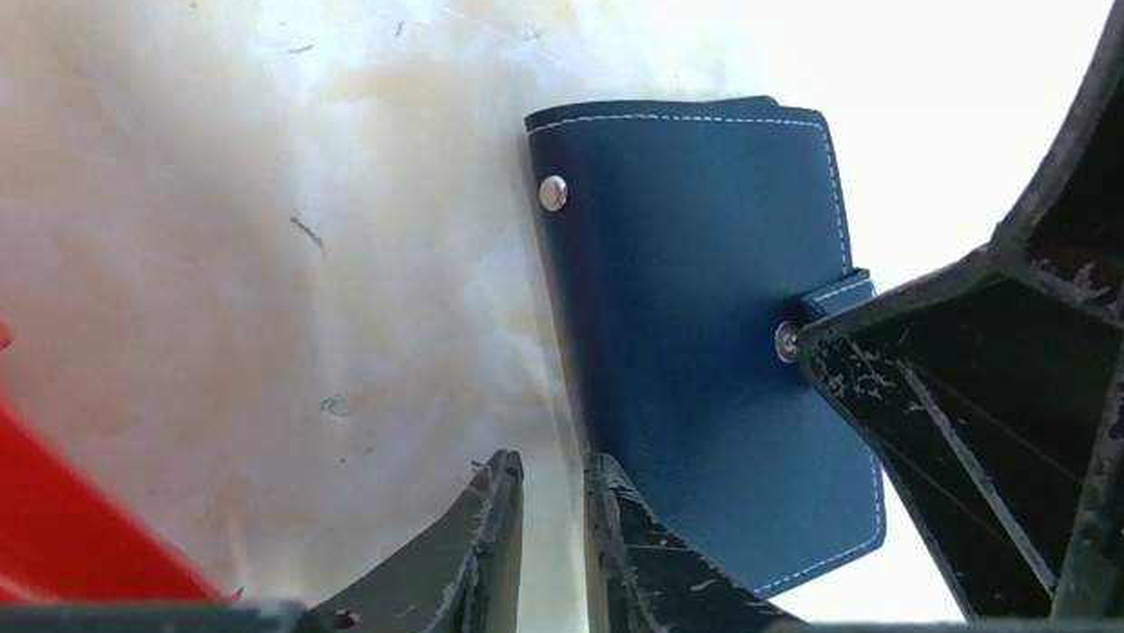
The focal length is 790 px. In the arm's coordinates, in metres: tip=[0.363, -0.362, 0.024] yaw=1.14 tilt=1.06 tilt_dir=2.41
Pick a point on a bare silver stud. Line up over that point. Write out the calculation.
Bare silver stud: pixel (784, 336)
Where the gripper would land: (549, 469)
Offset right in the picture ≈ 0.055 m
Offset up in the picture ≈ 0.030 m
Picture right, in the arm's axes = (cos(yaw), sin(yaw)) = (cos(1.14), sin(1.14)) = (0.418, 0.909)
Picture up, in the arm's axes = (-sin(yaw), cos(yaw)) = (-0.909, 0.418)
Move = offset right · picture right + offset up · picture up = 0.055 · (0.418, 0.909) + 0.030 · (-0.909, 0.418) = (-0.004, 0.063) m
Target = tip + move = (0.363, -0.362) + (-0.004, 0.063) = (0.359, -0.299) m
Distance to move = √((-0.004)² + 0.063²) = 0.063 m
Lined up before moving (within 0.02 m)? 0.063 ≥ 0.02, so no
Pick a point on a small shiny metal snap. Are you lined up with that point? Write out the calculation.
Small shiny metal snap: pixel (555, 187)
Where the gripper would land: (549, 469)
Offset right in the picture ≈ 0.000 m
Offset up in the picture ≈ 0.055 m
Picture right, in the arm's axes = (cos(yaw), sin(yaw)) = (cos(1.14), sin(1.14)) = (0.418, 0.909)
Picture up, in the arm's axes = (-sin(yaw), cos(yaw)) = (-0.909, 0.418)
Move = offset right · picture right + offset up · picture up = 0.000 · (0.418, 0.909) + 0.055 · (-0.909, 0.418) = (-0.050, 0.023) m
Target = tip + move = (0.363, -0.362) + (-0.050, 0.023) = (0.313, -0.339) m
Distance to move = √((-0.050)² + 0.023²) = 0.055 m
Lined up (within 0.02 m)? 0.055 ≥ 0.02, so no
